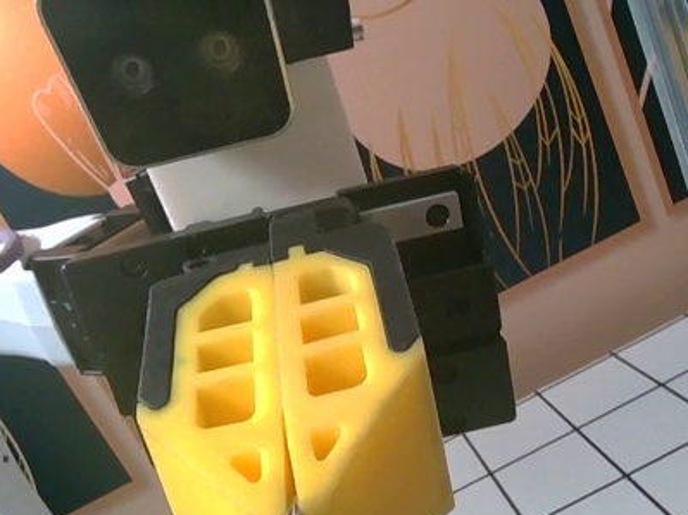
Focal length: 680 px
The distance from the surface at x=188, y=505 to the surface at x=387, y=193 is 9.3 cm.
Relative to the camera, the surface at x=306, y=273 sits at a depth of 13.5 cm.
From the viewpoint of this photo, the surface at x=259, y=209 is 17.1 cm away.
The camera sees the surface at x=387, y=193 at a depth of 17.2 cm.
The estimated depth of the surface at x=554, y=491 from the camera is 62.0 cm.
